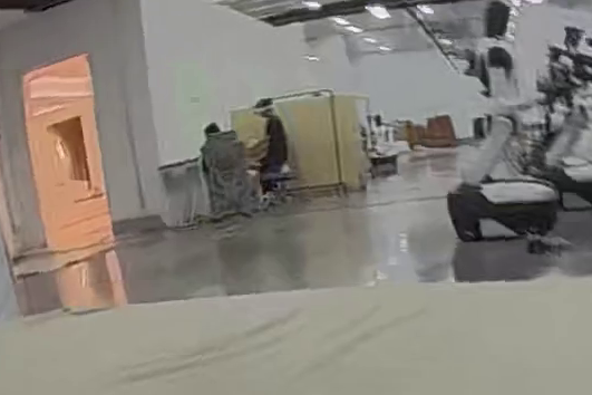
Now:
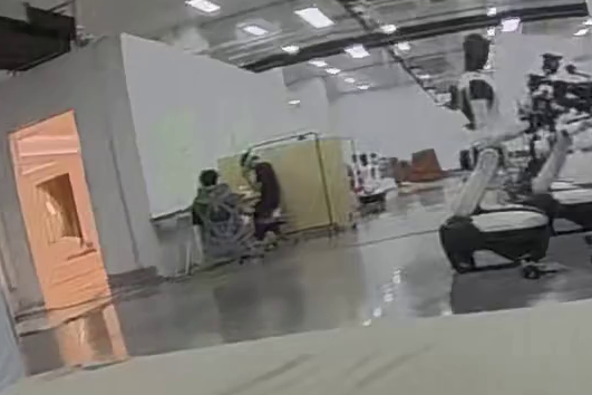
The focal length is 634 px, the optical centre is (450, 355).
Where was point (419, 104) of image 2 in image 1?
[438, 68]
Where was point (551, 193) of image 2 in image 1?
[563, 168]
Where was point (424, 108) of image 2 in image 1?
[442, 73]
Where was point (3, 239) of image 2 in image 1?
[10, 179]
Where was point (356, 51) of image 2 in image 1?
[378, 11]
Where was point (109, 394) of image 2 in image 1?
[90, 342]
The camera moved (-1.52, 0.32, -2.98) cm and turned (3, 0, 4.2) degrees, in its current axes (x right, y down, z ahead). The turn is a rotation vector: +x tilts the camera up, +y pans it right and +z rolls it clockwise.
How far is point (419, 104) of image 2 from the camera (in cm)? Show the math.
Same point in image 1: (438, 68)
Lens distortion: too large to triangulate
Depth by eye: about 801.6 cm
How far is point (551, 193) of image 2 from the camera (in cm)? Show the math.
Same point in image 1: (563, 168)
Lens distortion: too large to triangulate
Depth by eye: about 521.9 cm
